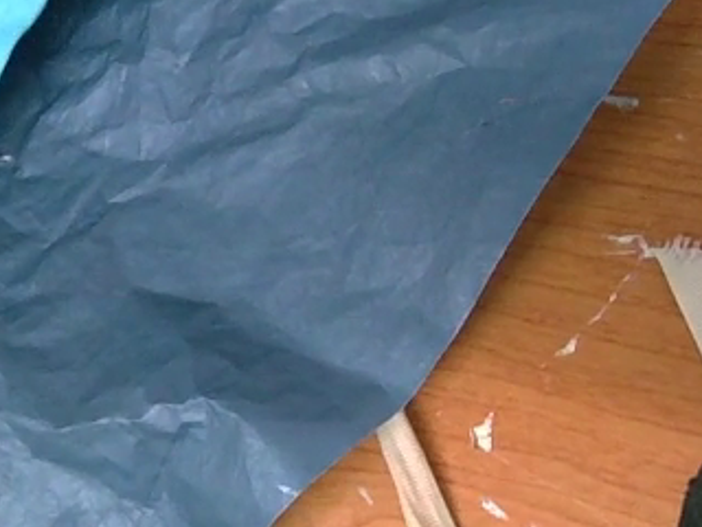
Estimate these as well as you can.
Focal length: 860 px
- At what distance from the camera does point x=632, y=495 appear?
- 0.206m
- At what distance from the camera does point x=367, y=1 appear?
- 0.250m
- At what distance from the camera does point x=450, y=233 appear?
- 0.231m
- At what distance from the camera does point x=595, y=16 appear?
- 0.220m
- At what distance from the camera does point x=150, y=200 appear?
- 0.273m
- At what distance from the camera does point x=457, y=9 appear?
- 0.237m
